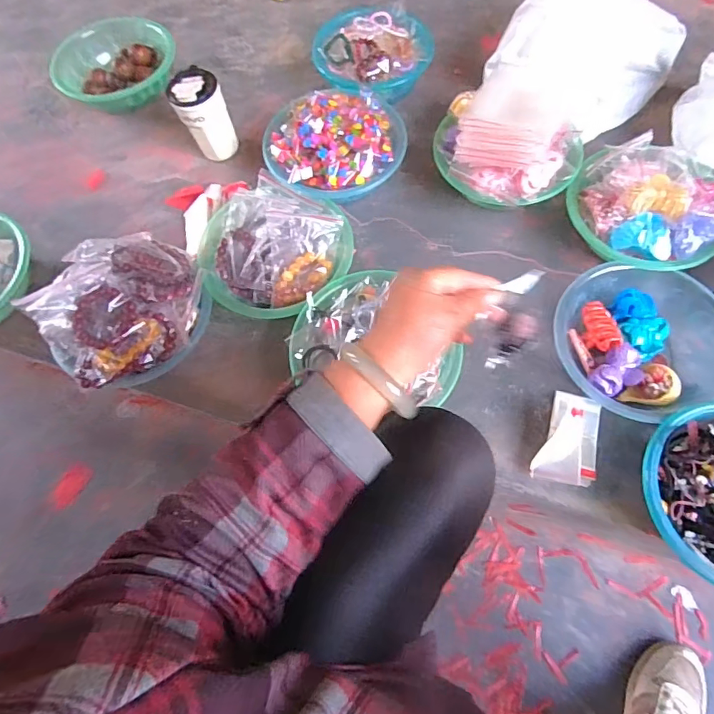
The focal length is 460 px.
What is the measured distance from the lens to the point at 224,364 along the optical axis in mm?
779

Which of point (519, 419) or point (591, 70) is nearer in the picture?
point (519, 419)

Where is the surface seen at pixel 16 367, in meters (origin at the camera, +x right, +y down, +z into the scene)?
(-0.679, 0.022, 0.967)

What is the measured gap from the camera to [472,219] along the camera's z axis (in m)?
0.792

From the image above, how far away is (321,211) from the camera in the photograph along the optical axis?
754 mm

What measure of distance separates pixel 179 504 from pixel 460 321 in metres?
0.237

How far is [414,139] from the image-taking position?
860 millimetres

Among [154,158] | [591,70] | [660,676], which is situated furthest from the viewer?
[154,158]

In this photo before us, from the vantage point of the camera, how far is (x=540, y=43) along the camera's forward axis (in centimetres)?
80.7

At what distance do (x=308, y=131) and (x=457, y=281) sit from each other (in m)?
0.535

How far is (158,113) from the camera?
96.2 centimetres

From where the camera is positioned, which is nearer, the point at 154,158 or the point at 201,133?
the point at 201,133

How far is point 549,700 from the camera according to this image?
2.206 ft

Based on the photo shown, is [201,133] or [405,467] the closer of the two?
[405,467]

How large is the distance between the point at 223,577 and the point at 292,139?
0.683 metres

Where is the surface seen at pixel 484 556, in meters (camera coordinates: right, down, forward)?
(0.213, 0.332, 0.753)

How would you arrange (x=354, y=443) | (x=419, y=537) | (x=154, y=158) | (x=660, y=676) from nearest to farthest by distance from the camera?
(x=354, y=443) → (x=419, y=537) → (x=660, y=676) → (x=154, y=158)

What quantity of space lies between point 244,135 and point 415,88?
13.67 inches

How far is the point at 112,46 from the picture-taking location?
1008mm

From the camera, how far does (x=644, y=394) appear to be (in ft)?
2.043

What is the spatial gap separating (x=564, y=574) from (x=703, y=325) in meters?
0.442

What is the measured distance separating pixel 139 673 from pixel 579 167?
0.825 m

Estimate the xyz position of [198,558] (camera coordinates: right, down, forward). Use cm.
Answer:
(-10.1, 13.0, 30.3)
